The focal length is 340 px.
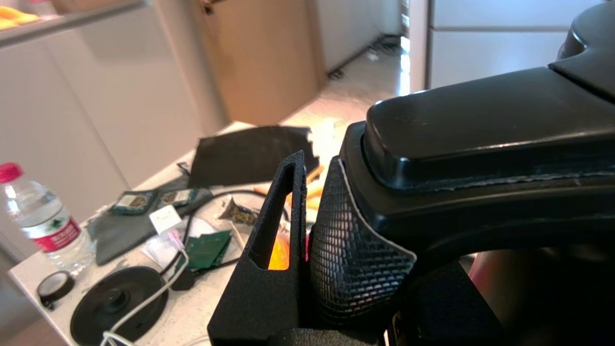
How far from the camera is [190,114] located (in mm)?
2024

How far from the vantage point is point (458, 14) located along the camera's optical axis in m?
1.496

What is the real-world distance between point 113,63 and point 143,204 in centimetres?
121.0

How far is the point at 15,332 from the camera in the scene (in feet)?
4.336

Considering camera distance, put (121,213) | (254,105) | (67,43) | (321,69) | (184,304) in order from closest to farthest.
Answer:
1. (184,304)
2. (121,213)
3. (67,43)
4. (254,105)
5. (321,69)

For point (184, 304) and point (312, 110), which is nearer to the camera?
point (184, 304)

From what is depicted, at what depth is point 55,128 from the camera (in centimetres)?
147.2

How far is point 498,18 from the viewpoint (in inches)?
55.81

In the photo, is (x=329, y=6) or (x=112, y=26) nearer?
(x=112, y=26)

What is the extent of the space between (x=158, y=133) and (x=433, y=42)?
150.2 cm

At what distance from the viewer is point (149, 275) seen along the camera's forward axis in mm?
535

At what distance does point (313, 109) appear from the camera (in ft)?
9.763

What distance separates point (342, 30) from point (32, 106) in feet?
9.182

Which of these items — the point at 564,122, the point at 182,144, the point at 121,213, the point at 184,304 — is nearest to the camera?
the point at 564,122

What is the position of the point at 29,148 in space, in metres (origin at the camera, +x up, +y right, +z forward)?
(0.103, -1.166, 1.411)

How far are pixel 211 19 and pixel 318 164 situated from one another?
1.783m

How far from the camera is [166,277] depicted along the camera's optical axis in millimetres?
539

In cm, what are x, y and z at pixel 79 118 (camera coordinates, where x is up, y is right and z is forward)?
(24.9, -103.6, 153.8)

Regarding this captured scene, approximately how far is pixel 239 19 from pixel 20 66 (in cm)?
131.6

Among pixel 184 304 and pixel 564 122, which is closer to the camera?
pixel 564 122

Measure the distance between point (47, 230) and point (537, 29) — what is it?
1.714m

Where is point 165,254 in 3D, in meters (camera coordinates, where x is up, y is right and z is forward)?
(-0.142, -0.246, 0.583)

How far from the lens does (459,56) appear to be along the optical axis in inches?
63.27
